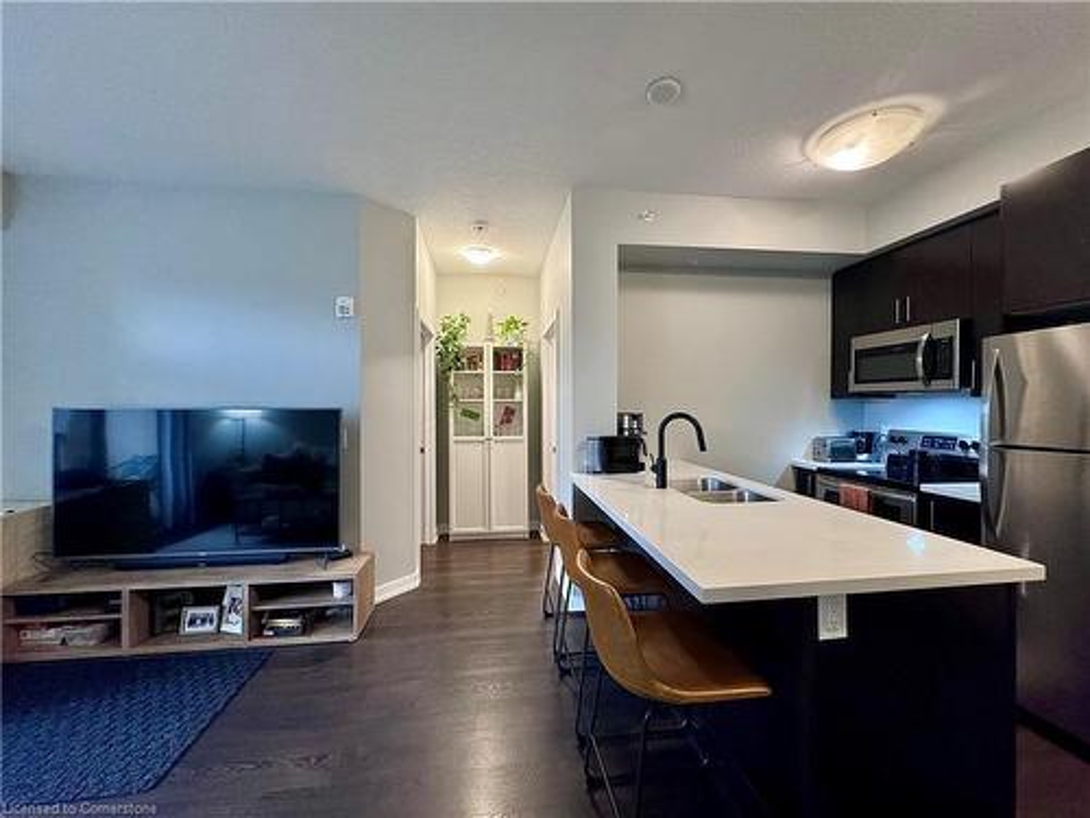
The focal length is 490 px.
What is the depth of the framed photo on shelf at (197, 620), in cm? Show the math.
Edges: (180, 620), (219, 620)
Actual size ≈ 21.3 cm
Size in pixels = 219 − 180 = 39 px
Depth = focal length × actual size / size in pixels = 490 × 21.3 / 39 = 267.6 cm
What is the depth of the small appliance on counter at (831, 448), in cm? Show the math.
Edges: (810, 448), (856, 448)
Actual size ≈ 33.0 cm
Size in pixels = 856 − 810 = 46 px
Depth = focal length × actual size / size in pixels = 490 × 33.0 / 46 = 351.5 cm
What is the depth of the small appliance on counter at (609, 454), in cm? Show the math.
Edges: (582, 455), (643, 453)
Actual size ≈ 34.7 cm
Size in pixels = √((643 − 582)² + (455 − 453)²) = 61 px
Depth = focal length × actual size / size in pixels = 490 × 34.7 / 61 = 278.7 cm
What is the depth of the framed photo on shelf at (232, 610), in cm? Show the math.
Edges: (233, 585), (231, 634)
Actual size ≈ 27.1 cm
Size in pixels = √((233 − 231)² + (634 − 585)²) = 49 px
Depth = focal length × actual size / size in pixels = 490 × 27.1 / 49 = 271.0 cm
